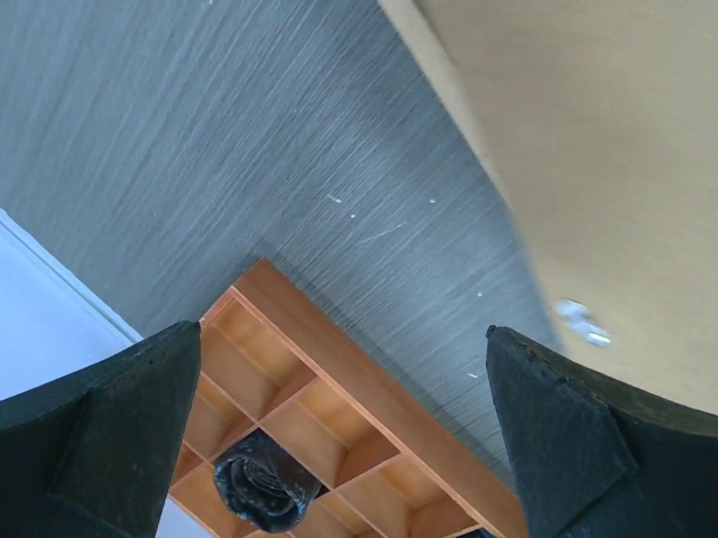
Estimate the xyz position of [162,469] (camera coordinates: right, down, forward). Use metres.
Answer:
(-0.049, 0.049, 0.117)

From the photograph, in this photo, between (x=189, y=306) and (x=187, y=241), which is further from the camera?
(x=189, y=306)

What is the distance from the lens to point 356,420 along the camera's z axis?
412 millimetres

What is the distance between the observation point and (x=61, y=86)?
13.92 inches

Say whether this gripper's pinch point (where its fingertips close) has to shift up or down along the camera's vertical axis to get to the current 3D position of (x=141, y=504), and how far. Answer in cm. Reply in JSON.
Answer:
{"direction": "down", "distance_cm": 3.4}

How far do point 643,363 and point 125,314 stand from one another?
0.421m

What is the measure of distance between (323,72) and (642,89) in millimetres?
178

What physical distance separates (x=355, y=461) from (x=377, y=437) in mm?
27

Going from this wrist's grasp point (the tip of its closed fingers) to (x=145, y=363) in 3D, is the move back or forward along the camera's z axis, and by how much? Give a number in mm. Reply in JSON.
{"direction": "back", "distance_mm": 42}

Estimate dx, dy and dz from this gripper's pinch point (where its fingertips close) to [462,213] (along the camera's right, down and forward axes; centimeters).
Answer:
(7.2, -5.4, 16.3)

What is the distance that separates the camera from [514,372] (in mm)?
123

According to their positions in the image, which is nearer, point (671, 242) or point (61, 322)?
point (671, 242)

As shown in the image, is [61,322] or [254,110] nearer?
[254,110]

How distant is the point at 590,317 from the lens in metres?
0.318

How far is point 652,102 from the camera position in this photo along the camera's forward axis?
0.257 m

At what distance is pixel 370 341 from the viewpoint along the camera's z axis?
376 millimetres

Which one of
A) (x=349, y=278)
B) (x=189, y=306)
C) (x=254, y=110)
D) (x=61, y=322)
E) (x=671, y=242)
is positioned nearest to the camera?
(x=671, y=242)

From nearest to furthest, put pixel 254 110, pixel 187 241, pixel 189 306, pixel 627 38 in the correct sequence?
pixel 627 38, pixel 254 110, pixel 187 241, pixel 189 306

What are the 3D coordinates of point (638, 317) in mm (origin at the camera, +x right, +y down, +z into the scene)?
(178, 31, 309)

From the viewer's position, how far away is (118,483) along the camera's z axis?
0.095m

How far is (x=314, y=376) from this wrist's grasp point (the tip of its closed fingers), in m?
0.211

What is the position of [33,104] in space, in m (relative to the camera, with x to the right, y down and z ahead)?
(-0.253, -0.128, 0.368)

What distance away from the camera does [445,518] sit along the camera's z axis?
0.387 metres

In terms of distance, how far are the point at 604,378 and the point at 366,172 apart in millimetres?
240

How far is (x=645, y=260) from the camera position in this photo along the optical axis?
0.960ft

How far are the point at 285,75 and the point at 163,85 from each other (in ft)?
0.304

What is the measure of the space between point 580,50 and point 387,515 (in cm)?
36.5
